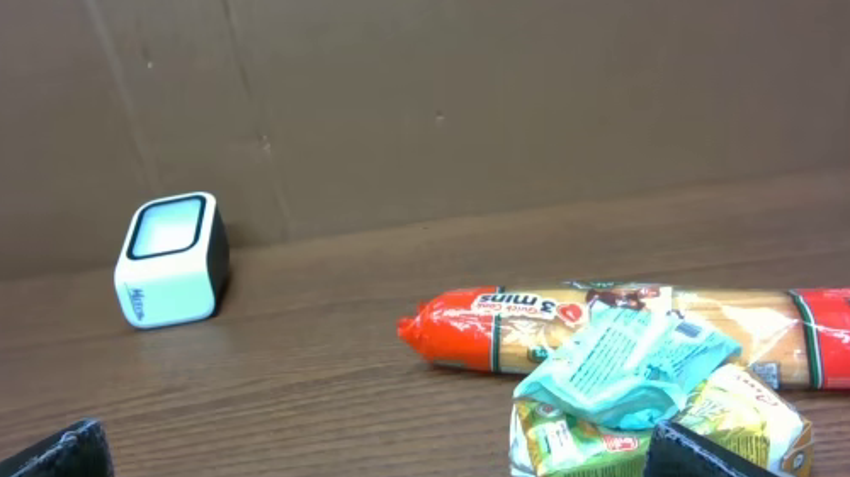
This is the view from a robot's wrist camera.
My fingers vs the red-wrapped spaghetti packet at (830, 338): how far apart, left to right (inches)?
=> About 9.9 in right.
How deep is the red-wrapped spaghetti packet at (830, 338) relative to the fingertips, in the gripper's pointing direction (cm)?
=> It's 18.4 cm.
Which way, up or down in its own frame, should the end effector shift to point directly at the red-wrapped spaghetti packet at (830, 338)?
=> Shift down.
